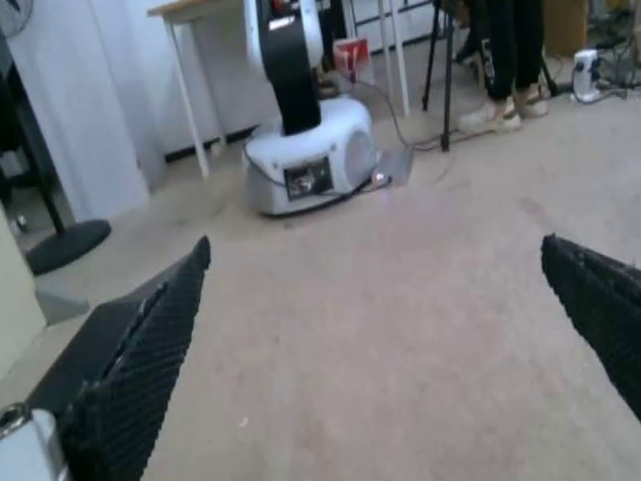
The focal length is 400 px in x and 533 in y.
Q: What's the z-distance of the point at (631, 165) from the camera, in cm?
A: Approximately 119.1 centimetres.
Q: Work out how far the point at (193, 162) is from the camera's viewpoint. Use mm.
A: Approximately 2556 millimetres.
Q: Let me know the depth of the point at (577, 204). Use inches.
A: Approximately 43.8 inches.
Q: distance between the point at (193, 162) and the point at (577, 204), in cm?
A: Approximately 212.4 centimetres.
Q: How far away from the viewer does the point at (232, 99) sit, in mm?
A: Approximately 2474 millimetres.
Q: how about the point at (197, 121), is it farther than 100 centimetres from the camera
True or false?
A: True.
